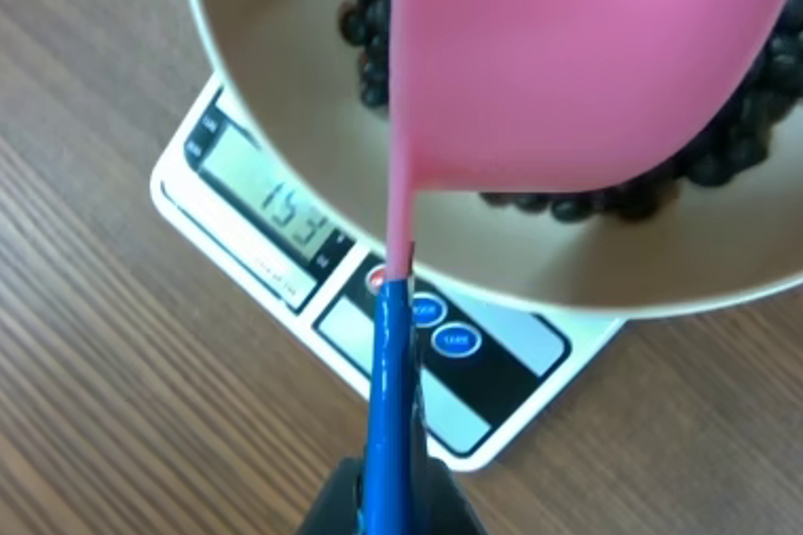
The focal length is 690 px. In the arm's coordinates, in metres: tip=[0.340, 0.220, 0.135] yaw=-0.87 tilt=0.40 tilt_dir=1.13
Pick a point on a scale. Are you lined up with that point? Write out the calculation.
Scale: at (501, 356)
Spot straight below the gripper: (464, 327)
Offset right in the picture ≈ 0.012 m
Offset up in the picture ≈ -0.009 m
Picture right, in the arm's axes = (cos(yaw), sin(yaw)) = (cos(-0.87), sin(-0.87)) = (0.645, -0.764)
Picture up, in the arm's axes = (-sin(yaw), cos(yaw)) = (0.764, 0.645)
Move = offset right × picture right + offset up × picture up = 0.012 × (0.645, -0.764) + (-0.009) × (0.764, 0.645) = (0.001, -0.015) m
Target = tip + move = (0.340, 0.220) + (0.001, -0.015) = (0.341, 0.205) m
Length of the move = √(0.001² + (-0.015)²) = 0.015 m
Lined up (within 0.02 m)? 0.015 < 0.02, so yes
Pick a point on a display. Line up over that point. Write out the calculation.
Display: at (235, 165)
Spot straight below the gripper: (464, 327)
Offset right in the picture ≈ -0.077 m
Offset up in the picture ≈ 0.051 m
Picture right, in the arm's axes = (cos(yaw), sin(yaw)) = (cos(-0.87), sin(-0.87)) = (0.645, -0.764)
Picture up, in the arm's axes = (-sin(yaw), cos(yaw)) = (0.764, 0.645)
Move = offset right × picture right + offset up × picture up = -0.077 × (0.645, -0.764) + 0.051 × (0.764, 0.645) = (-0.011, 0.092) m
Target = tip + move = (0.340, 0.220) + (-0.011, 0.092) = (0.329, 0.312) m
Length of the move = √((-0.011)² + 0.092²) = 0.093 m
Lined up to begin with (within 0.02 m)? 0.093 ≥ 0.02, so no
